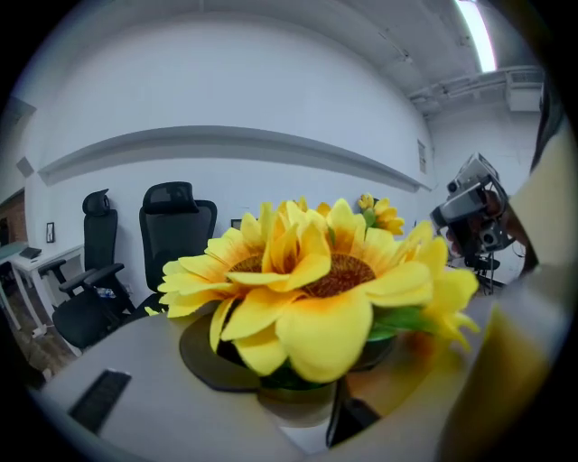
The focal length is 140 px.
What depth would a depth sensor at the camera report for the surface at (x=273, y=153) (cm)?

92.9

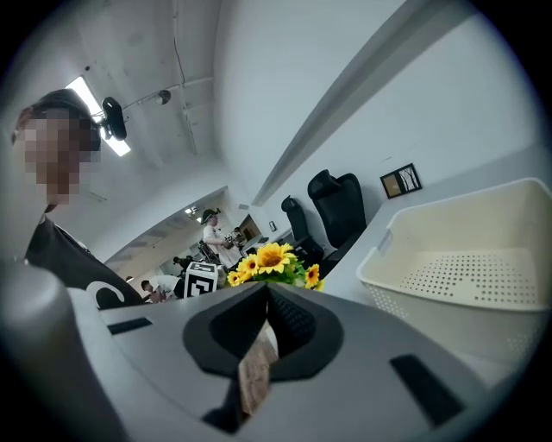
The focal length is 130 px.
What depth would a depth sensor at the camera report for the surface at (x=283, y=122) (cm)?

87.9

